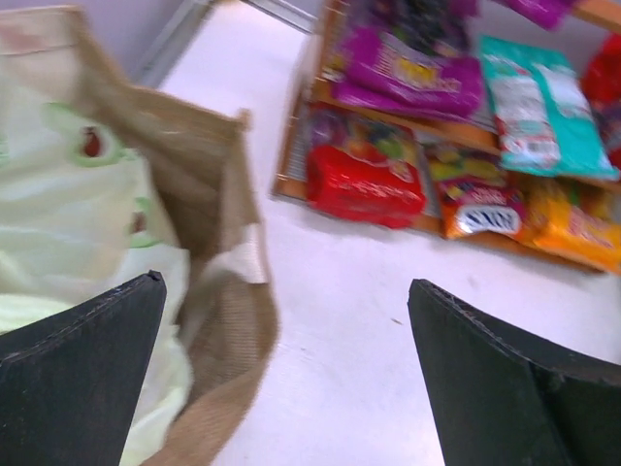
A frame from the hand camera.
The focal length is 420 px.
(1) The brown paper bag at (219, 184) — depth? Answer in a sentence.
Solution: In camera coordinates, the brown paper bag at (219, 184) has a depth of 30 centimeters.
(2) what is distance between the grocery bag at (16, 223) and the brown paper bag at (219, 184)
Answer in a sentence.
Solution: Going straight from the grocery bag at (16, 223) to the brown paper bag at (219, 184) covers 13 centimeters.
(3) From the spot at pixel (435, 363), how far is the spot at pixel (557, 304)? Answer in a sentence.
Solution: From the spot at pixel (435, 363) to the spot at pixel (557, 304) it is 57 centimeters.
